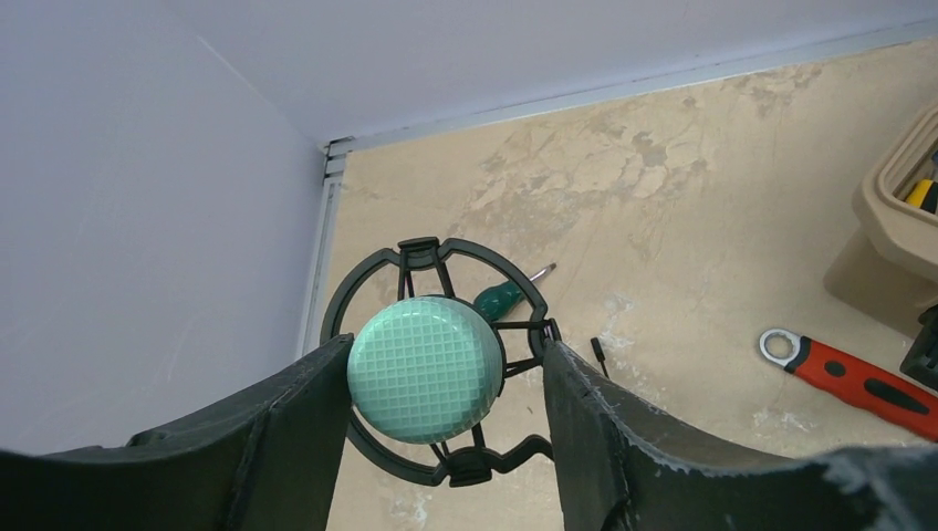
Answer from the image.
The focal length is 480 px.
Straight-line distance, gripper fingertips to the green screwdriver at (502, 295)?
334 mm.
